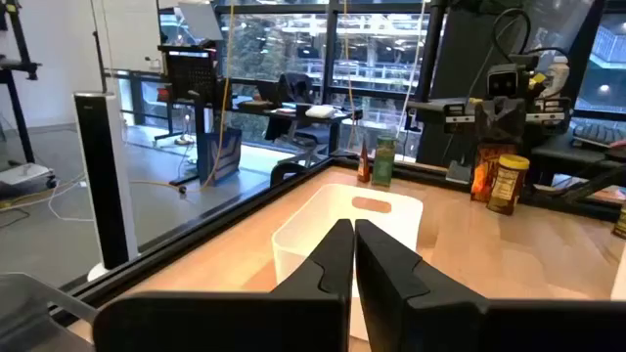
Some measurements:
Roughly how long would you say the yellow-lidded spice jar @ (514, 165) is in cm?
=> 11.0 cm.
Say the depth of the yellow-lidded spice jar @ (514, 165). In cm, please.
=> 57.6 cm.
